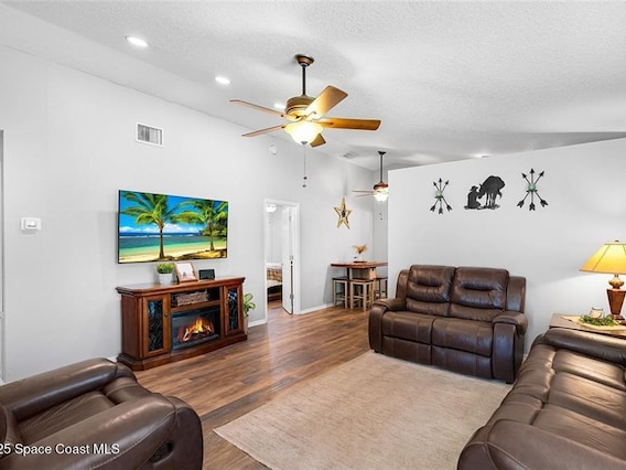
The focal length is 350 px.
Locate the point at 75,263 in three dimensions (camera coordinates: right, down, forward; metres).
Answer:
(-2.56, 0.30, 3.83)

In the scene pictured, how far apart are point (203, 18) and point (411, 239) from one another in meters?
3.83

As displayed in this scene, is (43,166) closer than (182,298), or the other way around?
(43,166)

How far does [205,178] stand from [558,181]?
4.56 metres

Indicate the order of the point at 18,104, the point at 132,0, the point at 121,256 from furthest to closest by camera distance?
1. the point at 121,256
2. the point at 18,104
3. the point at 132,0

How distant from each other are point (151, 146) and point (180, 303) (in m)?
2.02

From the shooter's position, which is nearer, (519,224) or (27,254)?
(27,254)

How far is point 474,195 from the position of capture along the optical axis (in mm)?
4631

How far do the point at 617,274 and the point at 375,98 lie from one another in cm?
308

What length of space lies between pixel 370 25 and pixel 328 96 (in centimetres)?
61

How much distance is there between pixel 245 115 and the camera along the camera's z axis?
505cm

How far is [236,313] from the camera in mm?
4948

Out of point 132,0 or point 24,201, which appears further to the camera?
point 24,201

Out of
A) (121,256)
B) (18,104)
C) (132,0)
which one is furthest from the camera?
(121,256)

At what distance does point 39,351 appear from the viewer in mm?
3569

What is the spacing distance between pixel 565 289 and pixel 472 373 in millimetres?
1568

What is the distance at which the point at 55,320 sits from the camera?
12.1ft

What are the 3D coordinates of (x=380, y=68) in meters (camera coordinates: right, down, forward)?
(0.66, -1.62, 3.39)

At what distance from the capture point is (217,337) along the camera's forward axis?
185 inches

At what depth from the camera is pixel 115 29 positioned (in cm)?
287

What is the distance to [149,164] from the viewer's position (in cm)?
446

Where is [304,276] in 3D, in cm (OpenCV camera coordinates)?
(-16, 81, 683)

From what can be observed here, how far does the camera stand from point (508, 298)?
3.92 metres
